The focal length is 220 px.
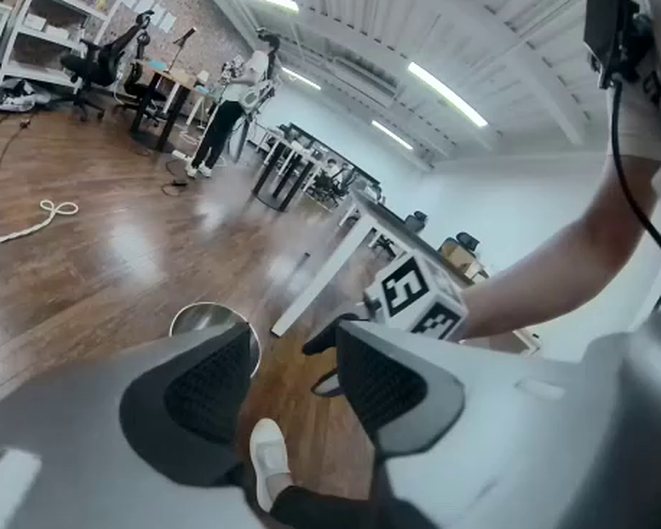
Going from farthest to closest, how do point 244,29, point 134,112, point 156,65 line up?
point 244,29 > point 134,112 > point 156,65

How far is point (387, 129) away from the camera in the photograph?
13.394 ft

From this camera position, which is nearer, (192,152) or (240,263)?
(240,263)

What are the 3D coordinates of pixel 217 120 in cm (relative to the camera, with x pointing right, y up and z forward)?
(-92.3, 116.2, 138.6)

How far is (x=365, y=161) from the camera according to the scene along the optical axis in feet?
14.591

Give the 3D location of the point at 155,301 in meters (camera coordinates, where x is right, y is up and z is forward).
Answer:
(-0.628, -0.162, 0.658)

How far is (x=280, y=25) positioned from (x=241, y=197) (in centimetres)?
391.8

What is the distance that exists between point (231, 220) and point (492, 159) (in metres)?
3.622

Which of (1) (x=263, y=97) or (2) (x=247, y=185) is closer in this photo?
(1) (x=263, y=97)

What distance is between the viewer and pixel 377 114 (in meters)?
4.002

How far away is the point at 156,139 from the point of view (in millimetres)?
1643

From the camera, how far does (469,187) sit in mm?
2986

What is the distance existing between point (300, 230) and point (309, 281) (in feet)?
2.906

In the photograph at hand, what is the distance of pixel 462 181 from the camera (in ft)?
10.636

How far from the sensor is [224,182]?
6.403 ft

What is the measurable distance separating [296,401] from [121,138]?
2.355 meters

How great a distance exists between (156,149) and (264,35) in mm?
1464

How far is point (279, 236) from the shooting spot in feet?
5.933

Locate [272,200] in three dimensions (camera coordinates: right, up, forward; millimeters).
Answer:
(-693, 757, 2443)

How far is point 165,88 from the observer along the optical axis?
226.8 cm

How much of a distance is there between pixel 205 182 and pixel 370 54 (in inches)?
115.78

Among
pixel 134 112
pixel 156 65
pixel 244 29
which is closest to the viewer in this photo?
pixel 156 65

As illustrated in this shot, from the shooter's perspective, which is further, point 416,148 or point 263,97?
point 416,148
